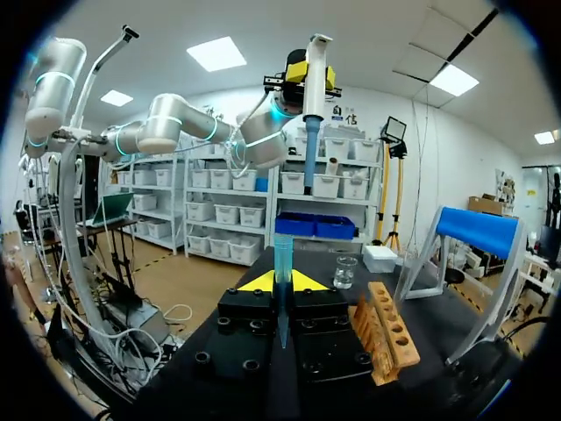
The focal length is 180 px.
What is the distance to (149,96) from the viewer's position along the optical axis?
2.315m

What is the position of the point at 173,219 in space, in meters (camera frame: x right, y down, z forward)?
(-1.528, 0.197, 2.240)

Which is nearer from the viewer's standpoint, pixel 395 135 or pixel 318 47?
pixel 318 47

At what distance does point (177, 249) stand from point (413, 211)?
11.764 ft

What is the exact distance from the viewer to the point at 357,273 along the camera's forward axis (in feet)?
1.936

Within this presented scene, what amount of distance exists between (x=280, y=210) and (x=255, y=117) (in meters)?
2.046

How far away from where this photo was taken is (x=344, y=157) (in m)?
1.882

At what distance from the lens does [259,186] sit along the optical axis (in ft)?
6.812

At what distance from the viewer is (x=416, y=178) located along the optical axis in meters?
2.183

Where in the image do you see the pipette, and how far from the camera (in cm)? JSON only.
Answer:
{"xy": [314, 104], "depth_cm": 18.5}

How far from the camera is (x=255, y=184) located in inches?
81.64

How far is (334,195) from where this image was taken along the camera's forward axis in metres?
1.850

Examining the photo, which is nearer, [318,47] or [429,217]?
[318,47]

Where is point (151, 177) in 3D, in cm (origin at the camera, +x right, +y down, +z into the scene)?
(-221.3, -46.4, 247.9)

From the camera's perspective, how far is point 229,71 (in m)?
2.040

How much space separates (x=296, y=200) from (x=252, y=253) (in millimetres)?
928

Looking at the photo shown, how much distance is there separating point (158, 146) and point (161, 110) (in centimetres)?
11.1
